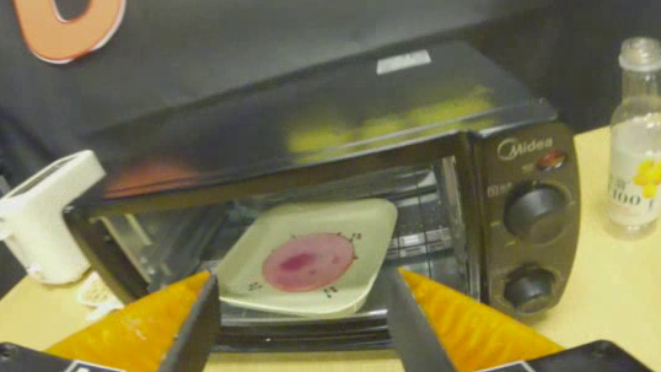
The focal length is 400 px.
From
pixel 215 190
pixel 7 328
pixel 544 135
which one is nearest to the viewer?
pixel 544 135

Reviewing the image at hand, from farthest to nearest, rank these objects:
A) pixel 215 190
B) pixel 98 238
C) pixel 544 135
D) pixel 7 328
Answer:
pixel 7 328 → pixel 98 238 → pixel 215 190 → pixel 544 135

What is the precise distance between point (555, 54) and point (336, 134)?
1.622 ft

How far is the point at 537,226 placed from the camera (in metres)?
0.205

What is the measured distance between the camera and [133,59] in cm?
58.7

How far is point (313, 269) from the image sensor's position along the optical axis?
0.344 m

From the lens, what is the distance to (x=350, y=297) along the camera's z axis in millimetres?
298

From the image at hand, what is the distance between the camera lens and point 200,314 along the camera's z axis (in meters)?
0.118

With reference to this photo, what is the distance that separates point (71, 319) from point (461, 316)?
511mm

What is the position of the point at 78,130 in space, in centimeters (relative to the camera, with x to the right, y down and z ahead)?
(-49.4, -10.6, 66.0)

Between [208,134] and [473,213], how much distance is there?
240 millimetres

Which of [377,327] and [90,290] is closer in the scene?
[377,327]

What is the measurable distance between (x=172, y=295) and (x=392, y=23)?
0.536 meters

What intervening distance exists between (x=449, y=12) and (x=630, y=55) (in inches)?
13.35

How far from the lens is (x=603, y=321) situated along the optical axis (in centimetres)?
23.9

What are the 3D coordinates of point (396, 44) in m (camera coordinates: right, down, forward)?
(0.102, -0.235, 0.550)

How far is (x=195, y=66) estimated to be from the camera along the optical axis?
0.590 metres

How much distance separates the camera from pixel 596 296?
0.264 metres

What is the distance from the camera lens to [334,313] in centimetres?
29.3

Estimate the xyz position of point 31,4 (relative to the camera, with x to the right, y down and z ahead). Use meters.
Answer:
(-0.586, -0.377, 0.530)

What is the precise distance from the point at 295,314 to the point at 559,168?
226 mm

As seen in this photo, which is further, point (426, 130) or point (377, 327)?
point (377, 327)

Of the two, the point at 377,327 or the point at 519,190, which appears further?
the point at 377,327
